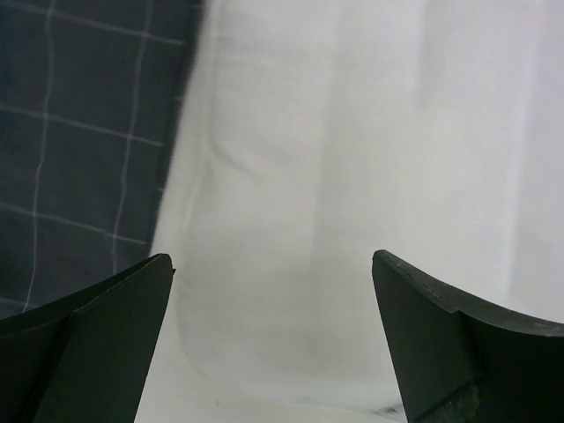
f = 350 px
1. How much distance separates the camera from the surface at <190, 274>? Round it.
About 25 centimeters
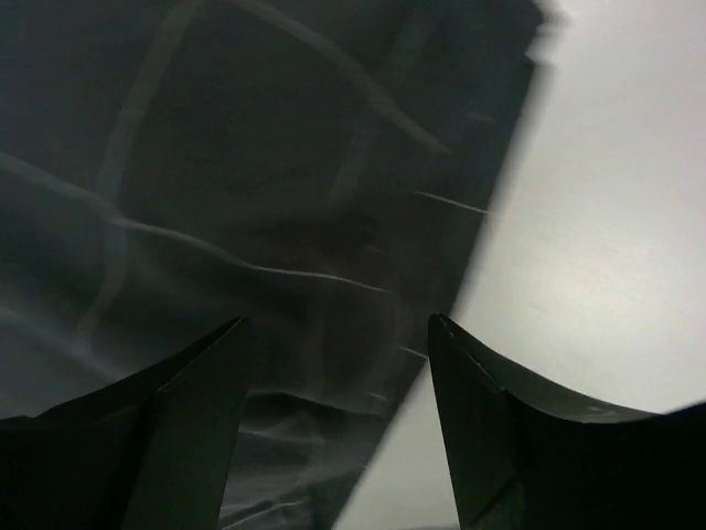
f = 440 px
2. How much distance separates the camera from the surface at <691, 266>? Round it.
About 24 centimeters
